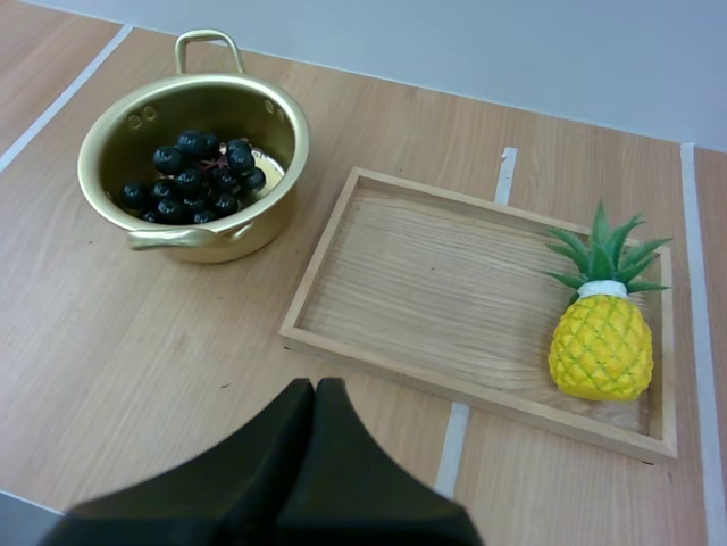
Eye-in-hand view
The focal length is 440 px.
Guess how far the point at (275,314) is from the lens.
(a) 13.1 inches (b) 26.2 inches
a
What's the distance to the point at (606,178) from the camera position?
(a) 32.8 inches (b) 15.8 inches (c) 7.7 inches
b
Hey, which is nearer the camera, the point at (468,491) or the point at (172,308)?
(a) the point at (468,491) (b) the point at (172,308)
a
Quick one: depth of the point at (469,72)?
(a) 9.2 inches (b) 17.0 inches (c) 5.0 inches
b
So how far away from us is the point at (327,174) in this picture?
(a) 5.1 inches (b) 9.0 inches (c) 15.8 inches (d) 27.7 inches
c
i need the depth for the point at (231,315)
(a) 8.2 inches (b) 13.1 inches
b
